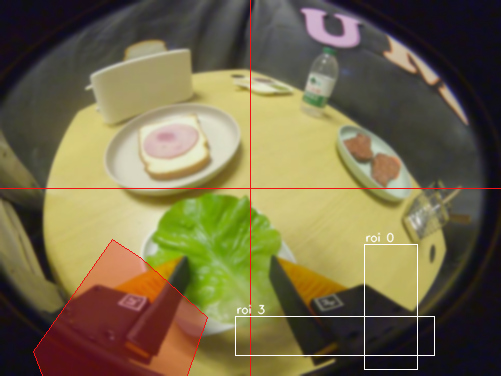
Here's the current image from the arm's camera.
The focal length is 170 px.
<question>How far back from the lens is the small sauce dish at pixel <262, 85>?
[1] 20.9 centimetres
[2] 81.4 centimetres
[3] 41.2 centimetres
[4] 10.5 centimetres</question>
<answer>3</answer>
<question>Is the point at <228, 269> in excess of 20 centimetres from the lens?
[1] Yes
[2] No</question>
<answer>2</answer>
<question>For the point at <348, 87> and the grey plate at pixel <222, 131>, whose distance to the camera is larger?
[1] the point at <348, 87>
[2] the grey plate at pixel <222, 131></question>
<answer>1</answer>
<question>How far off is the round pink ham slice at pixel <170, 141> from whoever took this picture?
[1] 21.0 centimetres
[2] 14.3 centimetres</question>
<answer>1</answer>
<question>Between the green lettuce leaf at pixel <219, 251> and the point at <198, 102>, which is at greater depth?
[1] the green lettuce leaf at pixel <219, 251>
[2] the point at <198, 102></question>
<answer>2</answer>
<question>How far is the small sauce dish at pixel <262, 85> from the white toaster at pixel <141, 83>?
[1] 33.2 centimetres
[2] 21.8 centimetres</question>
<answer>1</answer>
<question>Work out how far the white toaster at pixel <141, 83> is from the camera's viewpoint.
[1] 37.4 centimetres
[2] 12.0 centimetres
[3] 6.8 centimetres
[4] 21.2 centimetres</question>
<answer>4</answer>
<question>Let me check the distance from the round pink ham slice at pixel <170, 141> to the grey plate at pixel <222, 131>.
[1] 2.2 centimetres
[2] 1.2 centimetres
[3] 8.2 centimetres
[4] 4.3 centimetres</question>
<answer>3</answer>
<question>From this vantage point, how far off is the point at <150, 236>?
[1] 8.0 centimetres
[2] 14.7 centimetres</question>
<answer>2</answer>
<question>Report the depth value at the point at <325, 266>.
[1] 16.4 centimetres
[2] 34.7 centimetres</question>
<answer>1</answer>
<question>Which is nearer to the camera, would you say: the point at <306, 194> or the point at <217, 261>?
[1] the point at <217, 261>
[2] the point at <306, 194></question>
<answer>1</answer>
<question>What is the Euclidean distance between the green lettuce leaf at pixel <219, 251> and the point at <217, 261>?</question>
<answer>1.1 centimetres</answer>
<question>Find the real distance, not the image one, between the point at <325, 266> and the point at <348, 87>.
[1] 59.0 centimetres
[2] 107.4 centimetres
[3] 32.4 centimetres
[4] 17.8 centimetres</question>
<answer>1</answer>
